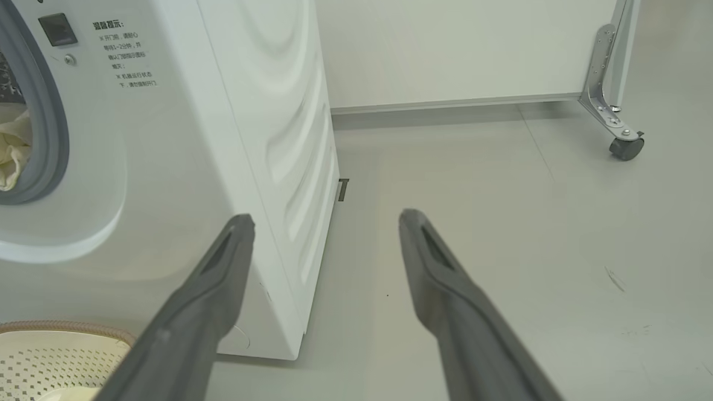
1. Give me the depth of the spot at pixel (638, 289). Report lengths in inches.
22.5 inches.
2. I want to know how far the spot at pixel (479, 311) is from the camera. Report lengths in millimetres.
84 millimetres.
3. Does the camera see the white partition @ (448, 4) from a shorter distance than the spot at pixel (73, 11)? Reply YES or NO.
NO.
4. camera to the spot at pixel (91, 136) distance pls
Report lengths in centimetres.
29.8 centimetres.
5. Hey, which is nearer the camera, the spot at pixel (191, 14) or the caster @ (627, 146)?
The spot at pixel (191, 14).
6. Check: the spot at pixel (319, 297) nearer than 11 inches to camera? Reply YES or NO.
NO.
